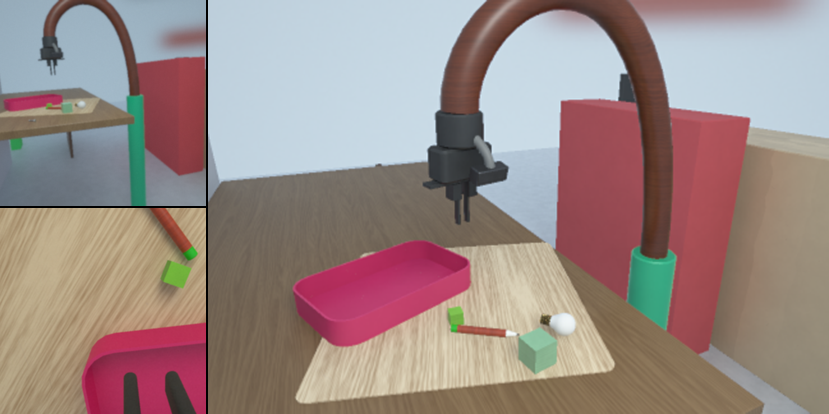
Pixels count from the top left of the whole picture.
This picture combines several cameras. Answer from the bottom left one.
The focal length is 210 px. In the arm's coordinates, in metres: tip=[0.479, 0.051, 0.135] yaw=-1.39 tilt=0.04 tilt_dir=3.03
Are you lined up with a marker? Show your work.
Marker: at (166, 220)
Going straight down, the gripper lands at: (135, 299)
Offset right in the image: about 0.031 m
Offset up in the image: about 0.081 m
Image right, in the arm's axes = (cos(yaw), sin(yaw)) = (cos(-1.39), sin(-1.39)) = (0.180, -0.984)
Image up, in the arm's axes = (-sin(yaw), cos(yaw)) = (0.984, 0.180)
Move = offset right * image right + offset up * image up = 0.031 * (0.180, -0.984) + 0.081 * (0.984, 0.180) = (0.085, -0.016) m
New position = tip + move = (0.479, 0.051) + (0.085, -0.016) = (0.564, 0.035) m
Length of the move = sqrt(0.085^2 + (-0.016)^2) = 0.086 m
Lined up (within 0.02 m)? 0.086 >= 0.02, so no
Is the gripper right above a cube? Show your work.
Cube: at (175, 274)
Going straight down, the gripper lands at: (135, 299)
Offset right in the image: about 0.040 m
Offset up in the image: about 0.030 m
Image right, in the arm's axes = (cos(yaw), sin(yaw)) = (cos(-1.39), sin(-1.39)) = (0.180, -0.984)
Image up, in the arm's axes = (-sin(yaw), cos(yaw)) = (0.984, 0.180)
Move = offset right * image right + offset up * image up = 0.040 * (0.180, -0.984) + 0.030 * (0.984, 0.180) = (0.037, -0.034) m
New position = tip + move = (0.479, 0.051) + (0.037, -0.034) = (0.516, 0.017) m
Length of the move = sqrt(0.037^2 + (-0.034)^2) = 0.050 m
Lined up (within 0.02 m)? 0.050 >= 0.02, so no
